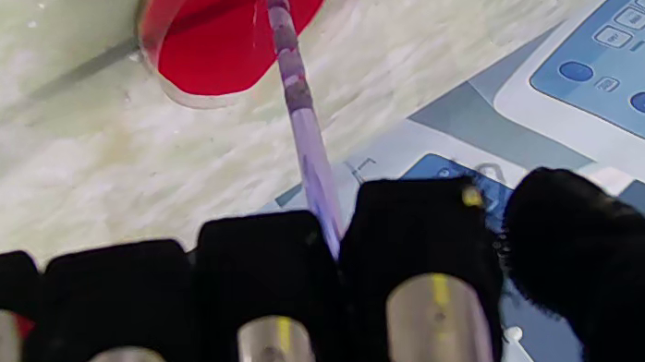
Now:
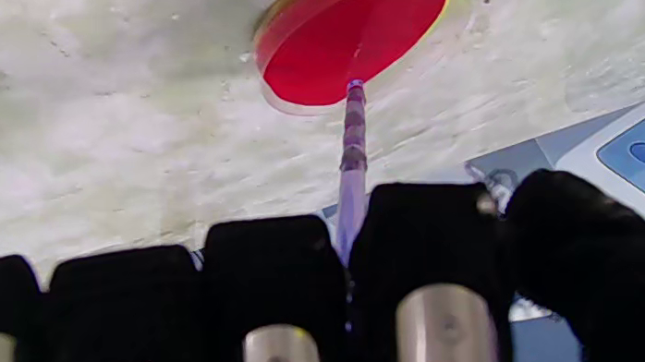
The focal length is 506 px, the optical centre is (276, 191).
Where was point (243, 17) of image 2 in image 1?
[116, 8]
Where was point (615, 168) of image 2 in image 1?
[550, 92]
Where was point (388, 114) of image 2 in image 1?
[314, 86]
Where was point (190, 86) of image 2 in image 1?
[82, 101]
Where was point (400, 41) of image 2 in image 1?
[303, 3]
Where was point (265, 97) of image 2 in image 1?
[171, 96]
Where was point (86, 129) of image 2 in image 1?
out of view
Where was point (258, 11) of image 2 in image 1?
out of view
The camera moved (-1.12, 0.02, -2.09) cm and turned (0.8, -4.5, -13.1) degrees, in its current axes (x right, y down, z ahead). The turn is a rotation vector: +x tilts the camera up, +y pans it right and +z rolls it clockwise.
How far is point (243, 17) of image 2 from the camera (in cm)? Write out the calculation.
In image 1: (116, 8)
Lens distortion: small
Without the rotation = (116, 8) rotated by (-0.8, 4.5, 13.1) degrees = (202, -7)
Shift in x = 202 - 243 = -41 px
Pixels from centre = 202 - 276 = -74 px
Depth = (focal length * move right - pixels from centre * move ahead) / shift = (506 * (-1.12) - (-74) * (-2.09)) / (-41) = (-566.72 - 154.66) / (-41) = -721.38 / (-41) = 17.6 cm
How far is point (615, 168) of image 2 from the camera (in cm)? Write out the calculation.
In image 1: (550, 92)
Lens distortion: small
Without the rotation = (550, 92) rotated by (-0.8, 4.5, 13.1) degrees = (619, 167)
Shift in x = 619 - 615 = 4 px, too small to triangulate
Estimated depth ~ 49.5 cm
